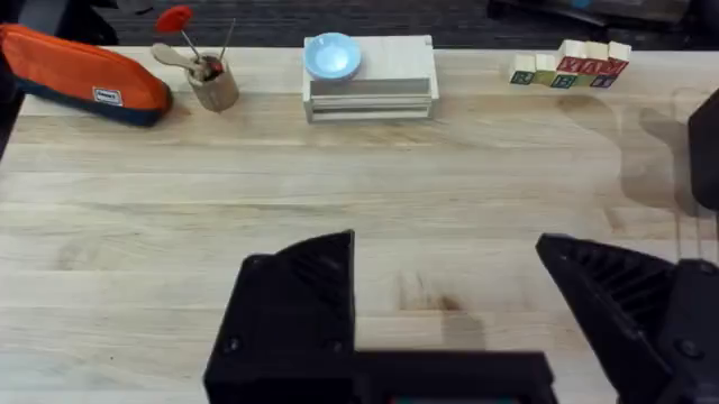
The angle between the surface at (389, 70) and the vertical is 89 degrees.
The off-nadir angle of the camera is 23 degrees.
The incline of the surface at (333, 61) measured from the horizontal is 2 degrees.
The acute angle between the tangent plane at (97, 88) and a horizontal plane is 66 degrees.
